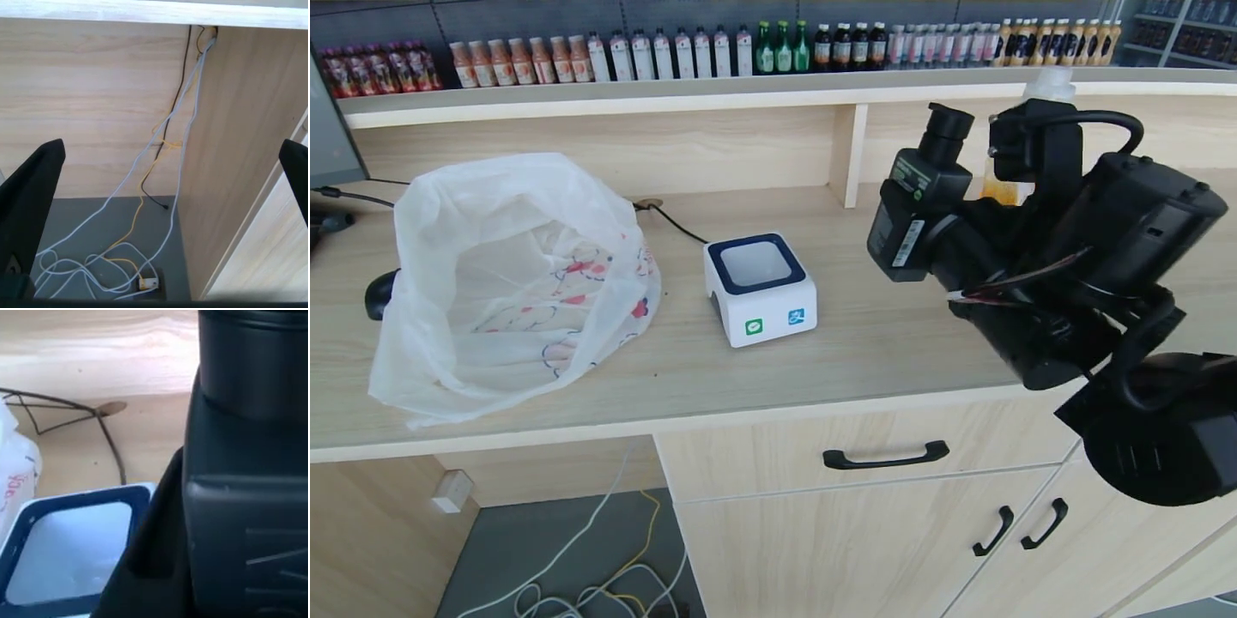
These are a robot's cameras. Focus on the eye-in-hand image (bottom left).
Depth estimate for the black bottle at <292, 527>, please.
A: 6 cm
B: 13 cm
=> A
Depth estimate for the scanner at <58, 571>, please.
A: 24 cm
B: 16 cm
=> A
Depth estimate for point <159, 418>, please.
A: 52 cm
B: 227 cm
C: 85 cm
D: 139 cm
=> A
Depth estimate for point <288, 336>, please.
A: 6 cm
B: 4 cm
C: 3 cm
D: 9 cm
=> A
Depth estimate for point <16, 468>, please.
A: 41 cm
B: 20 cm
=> A
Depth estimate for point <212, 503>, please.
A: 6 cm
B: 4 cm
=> A
